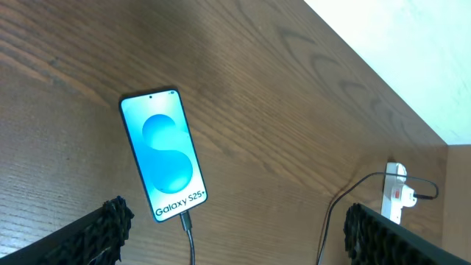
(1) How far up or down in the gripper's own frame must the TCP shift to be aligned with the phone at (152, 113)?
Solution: 36 millimeters down
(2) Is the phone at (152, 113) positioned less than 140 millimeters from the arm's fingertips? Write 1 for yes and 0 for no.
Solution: 0
